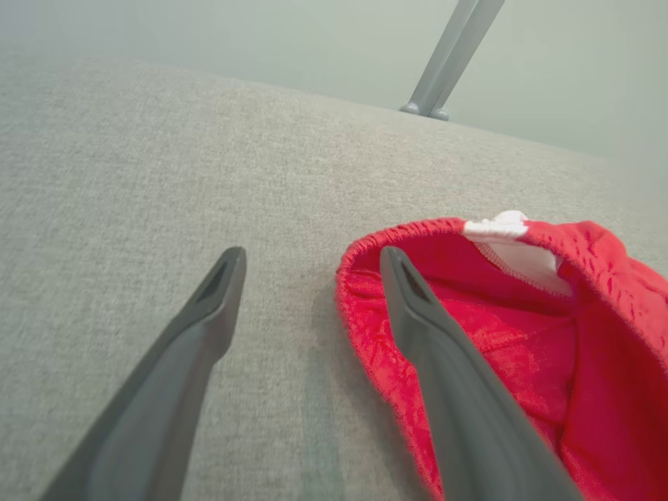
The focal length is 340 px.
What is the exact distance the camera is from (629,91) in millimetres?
714

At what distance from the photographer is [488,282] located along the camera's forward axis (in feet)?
0.51

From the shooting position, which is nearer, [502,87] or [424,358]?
[424,358]

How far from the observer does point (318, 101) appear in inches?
12.18

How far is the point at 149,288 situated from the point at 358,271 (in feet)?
0.30

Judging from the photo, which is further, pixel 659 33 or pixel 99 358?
pixel 659 33

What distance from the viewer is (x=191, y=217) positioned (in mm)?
169

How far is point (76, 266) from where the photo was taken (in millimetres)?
135

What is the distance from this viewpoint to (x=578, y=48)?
0.63m

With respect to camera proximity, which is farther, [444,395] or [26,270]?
[26,270]

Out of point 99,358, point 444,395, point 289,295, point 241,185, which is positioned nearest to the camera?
point 444,395

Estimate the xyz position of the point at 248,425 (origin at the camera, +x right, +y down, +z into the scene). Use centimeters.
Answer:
(-3.1, 6.4, 12.2)

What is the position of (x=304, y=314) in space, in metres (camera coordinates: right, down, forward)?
(-0.014, 0.029, 0.155)

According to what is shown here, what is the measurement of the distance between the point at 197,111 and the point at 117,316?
16.3 centimetres

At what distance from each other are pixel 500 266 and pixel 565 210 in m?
0.19

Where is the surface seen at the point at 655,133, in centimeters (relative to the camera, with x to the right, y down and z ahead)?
(73.8, -26.8, 80.9)

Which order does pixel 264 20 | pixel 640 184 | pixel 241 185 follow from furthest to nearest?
1. pixel 264 20
2. pixel 640 184
3. pixel 241 185

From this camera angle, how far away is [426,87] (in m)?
0.65

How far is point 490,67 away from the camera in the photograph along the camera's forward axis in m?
0.64

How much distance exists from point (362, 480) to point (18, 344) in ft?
0.44

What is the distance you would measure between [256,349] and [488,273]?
0.10 meters

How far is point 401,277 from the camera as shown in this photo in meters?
0.09

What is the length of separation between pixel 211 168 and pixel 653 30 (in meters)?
0.85
